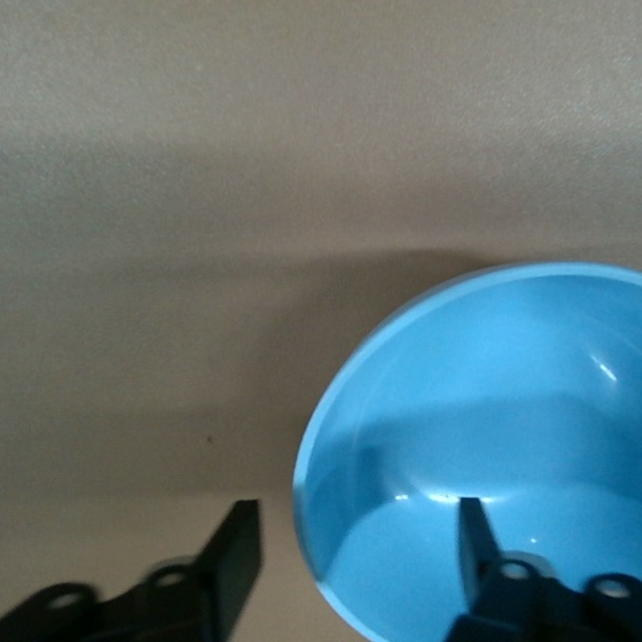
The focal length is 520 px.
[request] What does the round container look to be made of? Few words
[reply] Looks like glossy plastic
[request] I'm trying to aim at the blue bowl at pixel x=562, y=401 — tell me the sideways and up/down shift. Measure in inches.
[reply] Right: 2.9 inches / up: 1.3 inches
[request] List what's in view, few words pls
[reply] blue bowl, black gripper fingers, plain beige-grey surface
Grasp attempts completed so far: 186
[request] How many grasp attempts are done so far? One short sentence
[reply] 186 grasp attempts are done so far.
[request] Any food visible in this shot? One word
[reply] No
